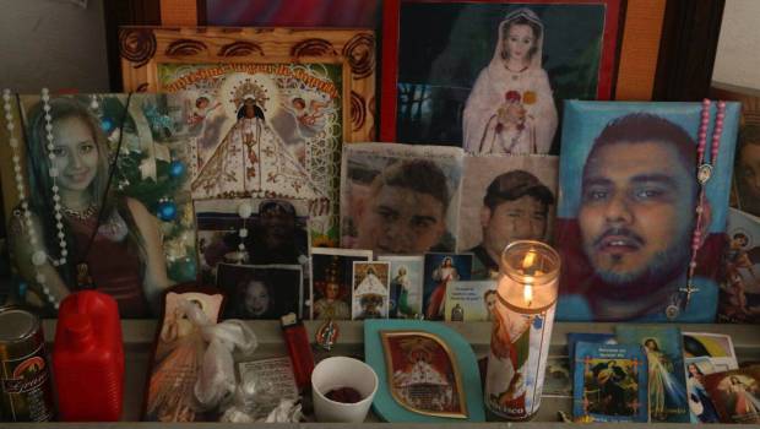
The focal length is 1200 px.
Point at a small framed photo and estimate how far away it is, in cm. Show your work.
Pixel: (258, 228)
Endpoints: (197, 237), (308, 229)
Span in the image = √((308 − 197)² + (237 − 229)²) = 111 px
Physical span ≈ 13.8 cm
Distance = focal length × physical span / span in the image = 1200 × 13.8 / 111 = 149.2 cm
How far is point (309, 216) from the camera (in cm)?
149.5
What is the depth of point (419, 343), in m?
1.483
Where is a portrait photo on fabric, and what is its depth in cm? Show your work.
Pixel: (642, 208)
Endpoints: (625, 319), (662, 103)
Span in the image = √((662 − 625)² + (319 − 103)²) = 219 px
Physical span ≈ 27.0 cm
Distance = focal length × physical span / span in the image = 1200 × 27.0 / 219 = 147.9 cm
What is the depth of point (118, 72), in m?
1.458
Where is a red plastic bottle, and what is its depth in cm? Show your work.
Pixel: (88, 358)
Endpoints: (87, 291), (90, 421)
Span in the image = √((90 − 87)² + (421 − 291)²) = 130 px
Physical span ≈ 14.5 cm
Distance = focal length × physical span / span in the image = 1200 × 14.5 / 130 = 133.8 cm
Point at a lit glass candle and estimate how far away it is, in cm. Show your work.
Pixel: (521, 329)
Endpoints: (509, 418), (533, 242)
Span in the image = √((533 − 509)² + (418 − 242)²) = 178 px
Physical span ≈ 20.4 cm
Distance = focal length × physical span / span in the image = 1200 × 20.4 / 178 = 137.5 cm
